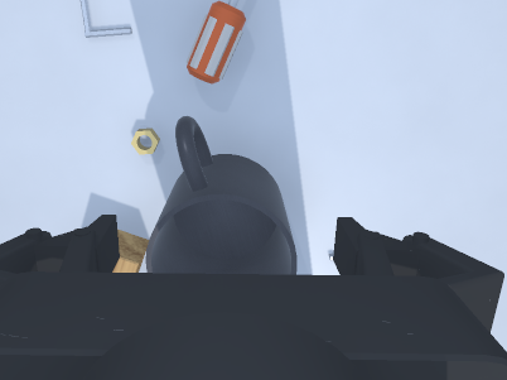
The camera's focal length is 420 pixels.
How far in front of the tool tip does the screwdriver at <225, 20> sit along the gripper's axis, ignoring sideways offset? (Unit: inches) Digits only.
4.8

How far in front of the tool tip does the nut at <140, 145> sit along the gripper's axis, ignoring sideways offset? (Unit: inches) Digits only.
5.6

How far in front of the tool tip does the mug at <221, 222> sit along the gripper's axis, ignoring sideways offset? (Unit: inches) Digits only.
5.4

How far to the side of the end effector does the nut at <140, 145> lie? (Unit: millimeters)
left 59

